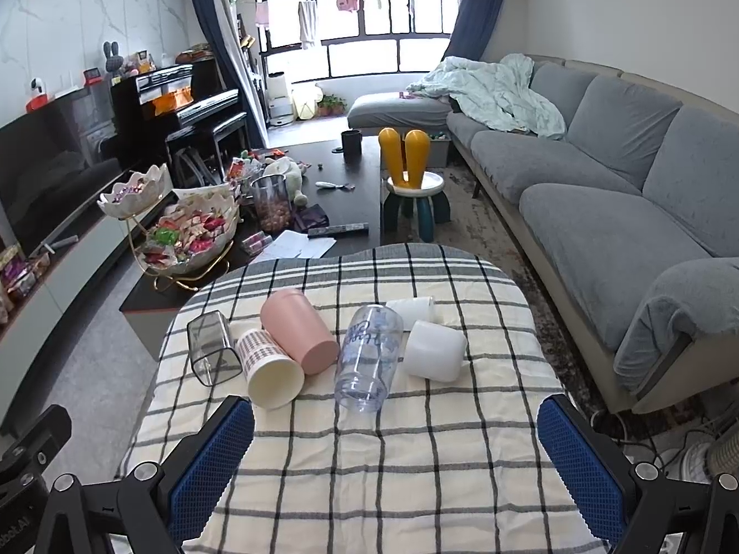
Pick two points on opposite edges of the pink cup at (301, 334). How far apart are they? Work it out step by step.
Actual size: about 12.1 cm
Opposite edges: (271, 294), (326, 368)
Size in the image = sqrt((326 - 271)^2 + (368 - 294)^2) = 92 px
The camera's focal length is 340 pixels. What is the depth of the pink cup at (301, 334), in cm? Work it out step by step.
Distance from the camera = focal length * actual size / size in the image = 340 * 12.1 / 92 = 44.7 cm
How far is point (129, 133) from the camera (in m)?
1.66
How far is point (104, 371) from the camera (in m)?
1.00
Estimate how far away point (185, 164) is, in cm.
199.8
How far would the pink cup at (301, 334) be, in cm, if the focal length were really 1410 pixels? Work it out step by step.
Distance from the camera = focal length * actual size / size in the image = 1410 * 12.1 / 92 = 185.4 cm
